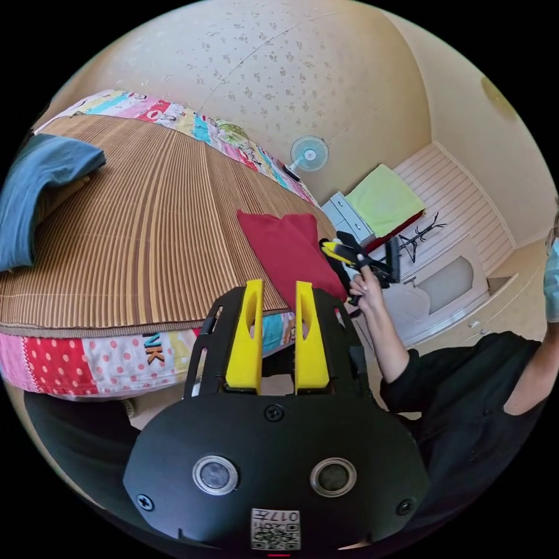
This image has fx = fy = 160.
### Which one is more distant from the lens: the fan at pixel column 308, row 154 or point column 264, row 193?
fan at pixel column 308, row 154

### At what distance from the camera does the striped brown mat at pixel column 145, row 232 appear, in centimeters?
21.7

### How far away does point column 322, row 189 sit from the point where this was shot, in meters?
2.253

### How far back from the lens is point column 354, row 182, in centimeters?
228.3

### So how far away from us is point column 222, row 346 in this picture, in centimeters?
7.3

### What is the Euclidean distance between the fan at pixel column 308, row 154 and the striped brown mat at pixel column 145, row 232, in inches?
66.8

